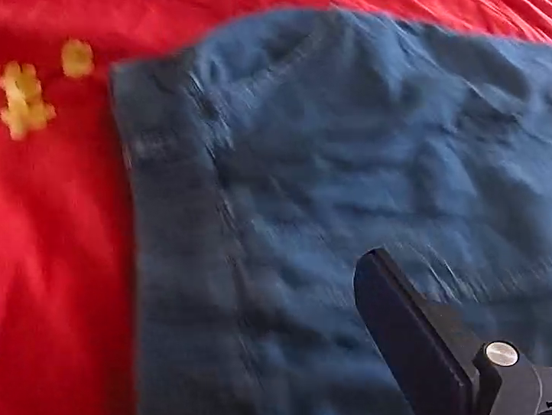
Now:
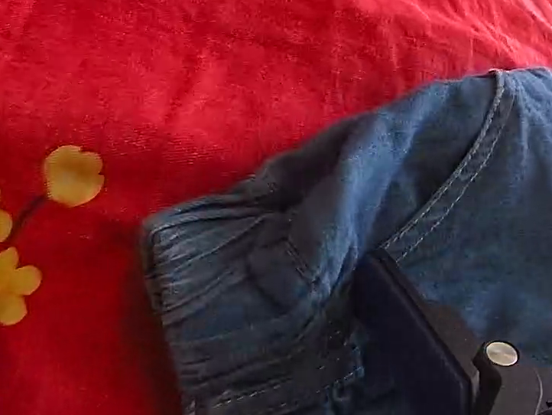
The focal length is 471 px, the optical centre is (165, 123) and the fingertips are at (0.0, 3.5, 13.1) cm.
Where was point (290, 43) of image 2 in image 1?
[198, 1]
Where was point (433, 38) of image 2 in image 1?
out of view
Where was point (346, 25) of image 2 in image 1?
out of view
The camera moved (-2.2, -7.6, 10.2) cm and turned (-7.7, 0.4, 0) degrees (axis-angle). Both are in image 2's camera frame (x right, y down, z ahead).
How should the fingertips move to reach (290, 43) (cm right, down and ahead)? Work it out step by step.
In image 1: (198, 1)
Lens distortion: small
Corrected for the turn = (198, 1) rotated by (7.7, -0.4, 0) degrees = (196, -69)
Parallax in y = -69 − 43 = -112 px
Pixels from centre = -69 − 123 = -192 px
Depth = (focal length × move down − pixels from centre × move ahead) ÷ parallax = (471 × (-7.6) − (-192) × 10.2) ÷ (-112) = (-3579.6 − (-1958.4)) ÷ (-112) = -1621.2 ÷ (-112) = 14.5 cm
Right of the camera ≈ 4.0 cm
Down from the camera ≈ -2.6 cm
Offset = (right, down, depth) − fingertips = (4.0, -2.6, 14.5) − (0.0, 3.5, 13.1) = (4.0, -6.1, 1.4) cm
If I closed now, would that point be between the fingertips? no
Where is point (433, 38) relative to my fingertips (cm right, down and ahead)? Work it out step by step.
In image 1: out of view, so can't triangulate
Depth ≈ 14.6 cm
Right of the camera ≈ 9.5 cm
Down from the camera ≈ -3.0 cm
Offset = (right, down, depth) − fingertips = (9.5, -3.0, 14.6) − (0.0, 3.5, 13.1) = (9.5, -6.5, 1.5) cm
If I closed now, would that point be between the fingertips? no
